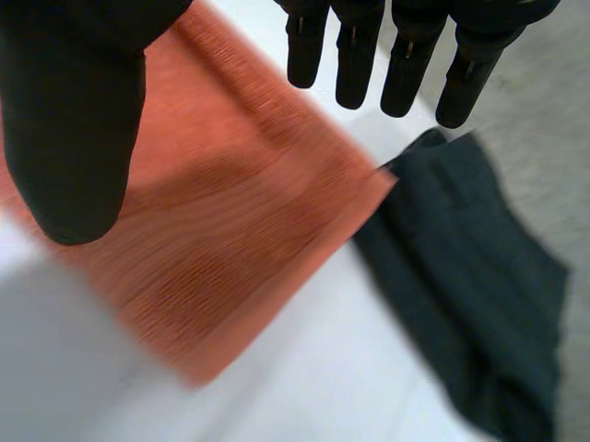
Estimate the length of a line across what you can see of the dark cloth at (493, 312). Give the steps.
Real size ≈ 19.7 cm
Edges: (395, 160), (554, 406)
Size in the image = sqrt((554 - 395)^2 + (406 - 160)^2) = 293 px
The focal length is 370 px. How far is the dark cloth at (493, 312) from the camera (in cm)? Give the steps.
Depth = focal length * real size / size in the image = 370 * 19.7 / 293 = 24.9 cm
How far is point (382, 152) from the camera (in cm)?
40.2
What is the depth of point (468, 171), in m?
0.32
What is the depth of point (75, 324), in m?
0.15
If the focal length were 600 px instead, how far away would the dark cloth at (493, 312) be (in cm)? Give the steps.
Depth = focal length * real size / size in the image = 600 * 19.7 / 293 = 40.3 cm
